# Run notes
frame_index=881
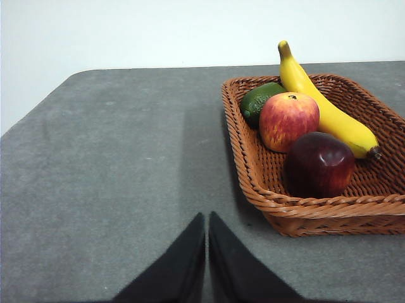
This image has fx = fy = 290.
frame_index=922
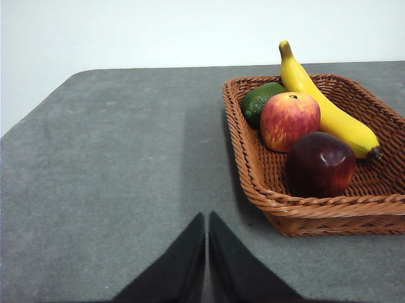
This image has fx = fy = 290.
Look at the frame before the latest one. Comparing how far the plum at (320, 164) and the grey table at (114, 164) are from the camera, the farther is the grey table.
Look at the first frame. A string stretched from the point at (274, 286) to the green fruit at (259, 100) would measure 33 cm.
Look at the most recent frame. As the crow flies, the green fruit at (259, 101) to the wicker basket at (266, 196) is 20 cm.
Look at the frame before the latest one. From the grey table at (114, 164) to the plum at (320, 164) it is 24 cm.
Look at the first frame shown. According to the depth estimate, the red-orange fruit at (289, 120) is 32 cm from the camera.
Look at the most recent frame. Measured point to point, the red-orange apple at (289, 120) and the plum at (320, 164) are 8 cm apart.
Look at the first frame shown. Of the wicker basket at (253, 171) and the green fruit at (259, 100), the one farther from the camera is the green fruit.
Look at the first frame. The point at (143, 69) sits 70 cm from the camera.
